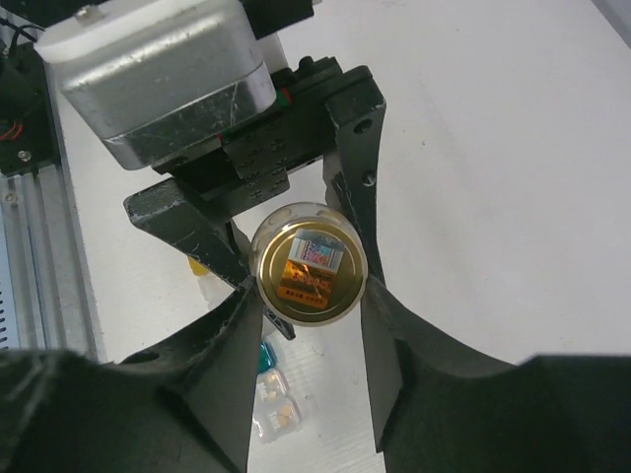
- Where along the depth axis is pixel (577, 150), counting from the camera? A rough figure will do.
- 44 cm
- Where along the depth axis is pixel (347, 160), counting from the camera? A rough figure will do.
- 16 cm
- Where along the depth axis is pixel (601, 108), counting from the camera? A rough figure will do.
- 45 cm
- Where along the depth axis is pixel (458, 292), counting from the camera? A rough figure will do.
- 40 cm
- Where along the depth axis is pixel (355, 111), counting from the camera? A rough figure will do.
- 14 cm
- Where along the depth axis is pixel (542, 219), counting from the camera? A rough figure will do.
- 41 cm
